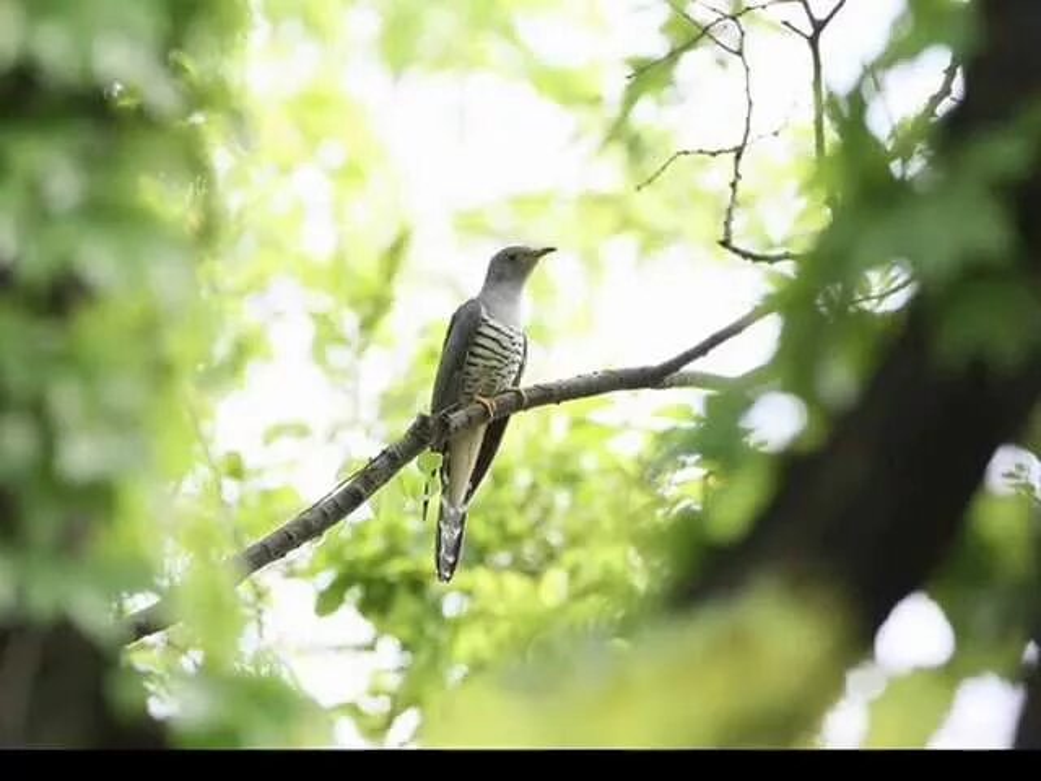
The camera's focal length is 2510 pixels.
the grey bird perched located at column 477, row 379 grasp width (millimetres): 73
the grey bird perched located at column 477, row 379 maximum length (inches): 11.7
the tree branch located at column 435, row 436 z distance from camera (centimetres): 217.9
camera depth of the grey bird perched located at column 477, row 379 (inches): 89.2
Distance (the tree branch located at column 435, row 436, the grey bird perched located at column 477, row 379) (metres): 0.106
